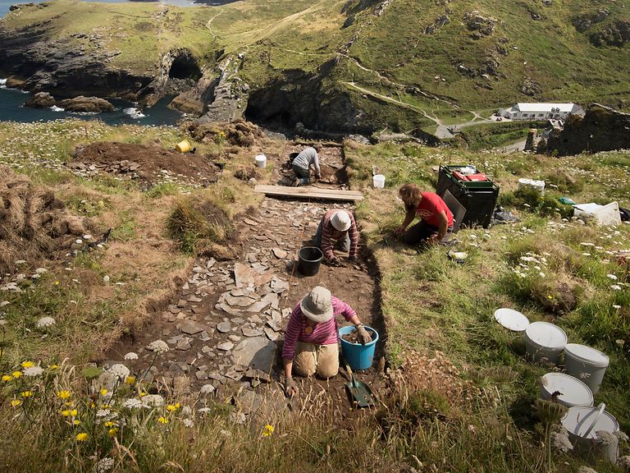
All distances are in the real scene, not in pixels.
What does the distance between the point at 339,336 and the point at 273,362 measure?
91 cm

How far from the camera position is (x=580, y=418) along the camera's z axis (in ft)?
11.1

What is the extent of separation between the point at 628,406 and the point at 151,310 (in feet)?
19.1

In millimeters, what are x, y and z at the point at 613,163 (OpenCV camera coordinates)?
(10777, -2654, 14311)

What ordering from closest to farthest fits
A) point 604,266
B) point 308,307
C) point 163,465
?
point 163,465 → point 308,307 → point 604,266

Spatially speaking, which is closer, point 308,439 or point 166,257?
point 308,439

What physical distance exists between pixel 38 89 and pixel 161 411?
7916 centimetres

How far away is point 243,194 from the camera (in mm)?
10188

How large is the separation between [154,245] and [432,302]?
4989mm

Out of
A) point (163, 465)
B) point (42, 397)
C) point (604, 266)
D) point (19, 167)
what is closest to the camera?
point (163, 465)

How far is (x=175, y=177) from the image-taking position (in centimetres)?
1046

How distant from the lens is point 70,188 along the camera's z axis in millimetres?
8298

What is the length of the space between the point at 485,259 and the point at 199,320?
4.99 metres

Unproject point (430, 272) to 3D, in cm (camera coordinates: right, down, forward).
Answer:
(197, 61, 676)

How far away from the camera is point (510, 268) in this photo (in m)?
6.81

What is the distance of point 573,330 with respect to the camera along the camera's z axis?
5136 millimetres

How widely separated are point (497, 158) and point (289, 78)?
200ft

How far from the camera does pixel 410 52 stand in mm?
73683

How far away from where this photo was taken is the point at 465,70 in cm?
7062

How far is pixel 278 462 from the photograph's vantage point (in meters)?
2.70

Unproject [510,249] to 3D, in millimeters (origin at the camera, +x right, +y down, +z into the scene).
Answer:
(3621, 235, 7328)
